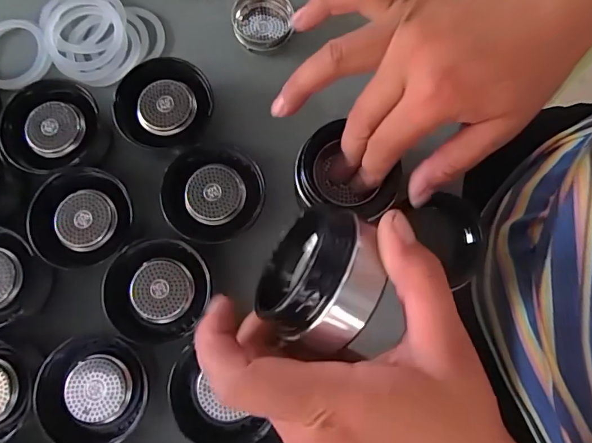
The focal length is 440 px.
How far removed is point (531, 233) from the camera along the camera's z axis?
326mm

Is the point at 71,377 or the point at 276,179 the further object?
the point at 276,179

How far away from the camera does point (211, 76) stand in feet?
1.095

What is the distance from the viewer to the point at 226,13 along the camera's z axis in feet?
1.115

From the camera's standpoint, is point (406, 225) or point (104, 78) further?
point (104, 78)

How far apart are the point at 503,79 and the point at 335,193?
123mm

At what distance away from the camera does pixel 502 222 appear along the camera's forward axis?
13.67 inches

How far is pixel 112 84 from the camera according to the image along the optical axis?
330 millimetres

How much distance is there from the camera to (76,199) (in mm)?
287

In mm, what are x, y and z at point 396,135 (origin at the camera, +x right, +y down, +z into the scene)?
(55, -47, 237)

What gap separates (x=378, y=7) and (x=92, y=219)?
21.8 cm

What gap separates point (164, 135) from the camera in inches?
11.72

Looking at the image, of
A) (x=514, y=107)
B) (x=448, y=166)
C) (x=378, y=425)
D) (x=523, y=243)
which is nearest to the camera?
(x=378, y=425)

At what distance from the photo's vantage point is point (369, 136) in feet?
0.821

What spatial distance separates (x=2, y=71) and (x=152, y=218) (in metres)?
0.175

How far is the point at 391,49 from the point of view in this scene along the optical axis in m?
0.224

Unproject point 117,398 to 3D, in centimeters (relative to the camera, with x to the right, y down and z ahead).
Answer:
(-11.0, 10.9, 26.8)

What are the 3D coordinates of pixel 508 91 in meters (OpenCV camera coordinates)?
(0.105, -0.064, 0.216)

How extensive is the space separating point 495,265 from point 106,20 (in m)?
0.356

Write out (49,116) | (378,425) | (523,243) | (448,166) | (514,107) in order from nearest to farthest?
(378,425), (514,107), (448,166), (49,116), (523,243)

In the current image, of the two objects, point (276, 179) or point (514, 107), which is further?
point (276, 179)

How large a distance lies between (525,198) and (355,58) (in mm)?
198

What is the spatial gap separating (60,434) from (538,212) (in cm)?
35.7
